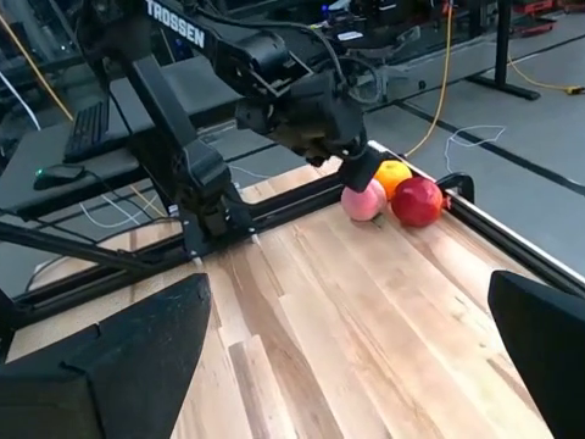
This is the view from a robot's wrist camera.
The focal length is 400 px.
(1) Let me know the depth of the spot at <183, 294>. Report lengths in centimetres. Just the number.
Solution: 9.1
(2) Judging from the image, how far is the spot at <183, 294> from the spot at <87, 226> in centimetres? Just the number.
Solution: 272.8
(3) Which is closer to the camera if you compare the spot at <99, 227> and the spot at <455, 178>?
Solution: spot at <455, 178>
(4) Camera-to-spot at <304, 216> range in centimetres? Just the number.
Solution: 74.6
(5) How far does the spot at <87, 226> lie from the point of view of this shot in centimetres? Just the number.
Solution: 252.2
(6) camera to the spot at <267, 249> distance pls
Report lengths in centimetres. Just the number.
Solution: 69.2
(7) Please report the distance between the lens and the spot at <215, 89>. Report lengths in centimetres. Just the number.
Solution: 107.9
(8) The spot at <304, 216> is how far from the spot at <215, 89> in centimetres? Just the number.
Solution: 53.0
